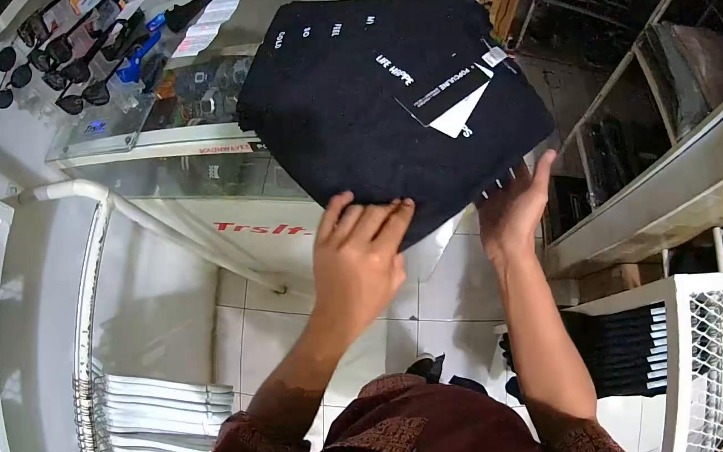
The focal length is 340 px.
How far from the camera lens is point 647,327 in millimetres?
510

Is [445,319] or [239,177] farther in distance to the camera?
[445,319]

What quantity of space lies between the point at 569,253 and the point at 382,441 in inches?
48.40

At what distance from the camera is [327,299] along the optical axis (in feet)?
1.07

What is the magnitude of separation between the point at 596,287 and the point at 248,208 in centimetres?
138.6

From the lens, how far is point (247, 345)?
55.52 inches

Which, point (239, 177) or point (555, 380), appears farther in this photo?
point (239, 177)

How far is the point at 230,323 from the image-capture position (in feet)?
4.75

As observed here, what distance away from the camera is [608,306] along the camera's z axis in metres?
0.56

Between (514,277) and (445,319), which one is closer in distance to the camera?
(514,277)

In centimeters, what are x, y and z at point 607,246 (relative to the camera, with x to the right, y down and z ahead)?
(83.9, 6.6, 95.8)

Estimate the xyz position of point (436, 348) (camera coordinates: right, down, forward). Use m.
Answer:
(0.308, 0.523, 1.378)

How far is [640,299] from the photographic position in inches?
18.31

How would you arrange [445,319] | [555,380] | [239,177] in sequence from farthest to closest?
[445,319] > [239,177] > [555,380]

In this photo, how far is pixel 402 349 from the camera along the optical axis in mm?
1362

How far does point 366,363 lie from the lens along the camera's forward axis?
136.1 cm

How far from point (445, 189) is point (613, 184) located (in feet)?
3.04

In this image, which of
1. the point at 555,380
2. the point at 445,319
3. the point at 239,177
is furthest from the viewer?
the point at 445,319

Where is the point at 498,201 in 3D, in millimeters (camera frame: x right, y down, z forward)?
(162, -30, 388)

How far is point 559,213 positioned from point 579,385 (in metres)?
1.28

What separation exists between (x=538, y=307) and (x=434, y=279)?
1.15 m

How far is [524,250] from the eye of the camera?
0.33 m

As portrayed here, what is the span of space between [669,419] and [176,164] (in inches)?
41.19
